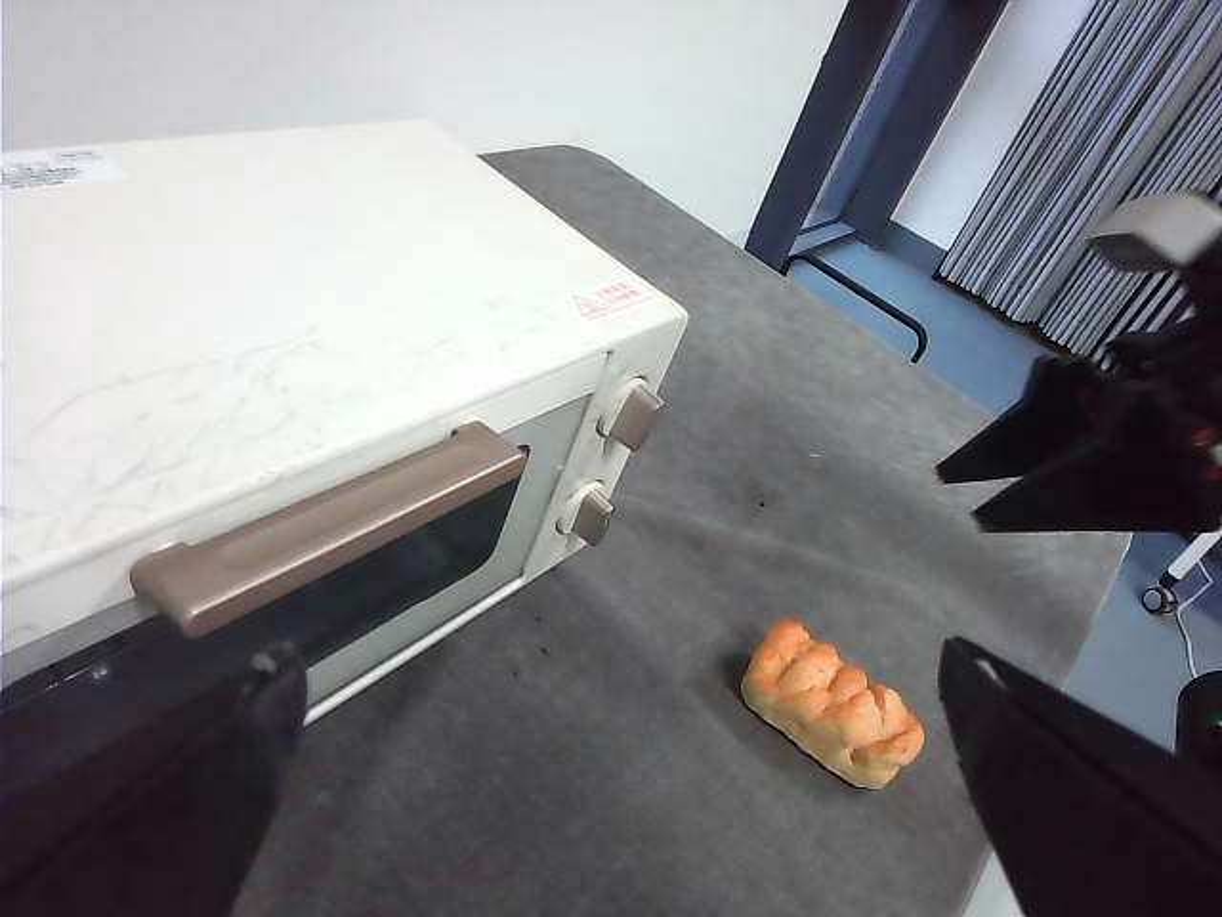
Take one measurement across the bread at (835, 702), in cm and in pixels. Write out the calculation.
True size ≈ 5.7 cm
Endpoints: (802, 748), (860, 669)
Size in pixels = √((860 − 802)² + (748 − 669)²) = 98 px
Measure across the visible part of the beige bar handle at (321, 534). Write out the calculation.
True size ≈ 13.2 cm
Endpoints: (154, 603), (521, 452)
Size in pixels = √((521 − 154)² + (603 − 452)²) = 397 px
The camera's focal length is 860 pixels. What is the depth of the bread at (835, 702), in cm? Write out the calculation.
Distance = focal length × true size / size in pixels = 860 × 5.7 / 98 = 50.0 cm
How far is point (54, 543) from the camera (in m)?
0.225
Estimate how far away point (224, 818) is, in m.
0.101
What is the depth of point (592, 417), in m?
0.426
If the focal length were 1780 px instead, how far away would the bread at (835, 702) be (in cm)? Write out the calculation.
Distance = focal length × true size / size in pixels = 1780 × 5.7 / 98 = 103.5 cm
